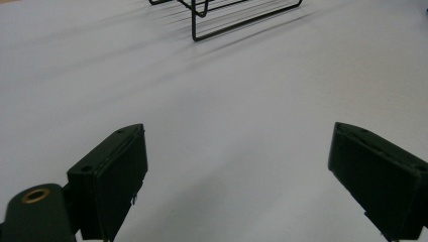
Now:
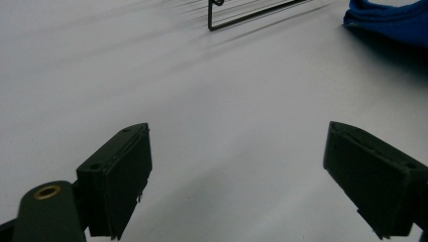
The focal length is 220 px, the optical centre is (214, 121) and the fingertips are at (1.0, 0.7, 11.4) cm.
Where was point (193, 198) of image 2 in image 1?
[188, 205]
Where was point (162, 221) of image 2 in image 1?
[157, 229]
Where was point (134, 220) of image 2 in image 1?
[129, 228]
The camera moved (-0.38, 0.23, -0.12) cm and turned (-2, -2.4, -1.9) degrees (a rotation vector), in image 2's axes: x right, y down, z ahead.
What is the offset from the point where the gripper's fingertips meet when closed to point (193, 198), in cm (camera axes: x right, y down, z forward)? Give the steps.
Match in image 1: (188, 205)
Lens distortion: small
Corrected for the turn = (188, 205) rotated by (2, 2.4, 1.9) degrees = (195, 195)
Shift in y = 195 - 198 = -3 px, too small to triangulate
Estimated depth ≈ 14.0 cm
Right of the camera = (x - centre x) · depth / focal length = (193 - 214) · 14.0 / 220 = -1.3 cm
Down from the camera = (y - centre y) · depth / focal length = (198 - 121) · 14.0 / 220 = 4.9 cm
From the fingertips = (right, down, depth) - fingertips = (-1.3, 4.9, 14.0) - (1.0, 0.7, 11.4) = (-2.3, 4.2, 2.6) cm
If I closed now, would that point be between the fingertips? no
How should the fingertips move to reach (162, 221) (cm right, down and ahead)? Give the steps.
Match in image 1: (157, 229)
Lens distortion: small
Corrected for the turn = (157, 229) rotated by (2, 2.4, 1.9) degrees = (164, 217)
Shift in y = 217 - 221 = -4 px, too small to triangulate
Estimated depth ≈ 13.0 cm
Right of the camera = (x - centre x) · depth / focal length = (162 - 214) · 13.0 / 220 = -3.1 cm
Down from the camera = (y - centre y) · depth / focal length = (221 - 121) · 13.0 / 220 = 5.9 cm
From the fingertips = (right, down, depth) - fingertips = (-3.1, 5.9, 13.0) - (1.0, 0.7, 11.4) = (-4.1, 5.2, 1.6) cm
If I closed now, would that point be between the fingertips? no
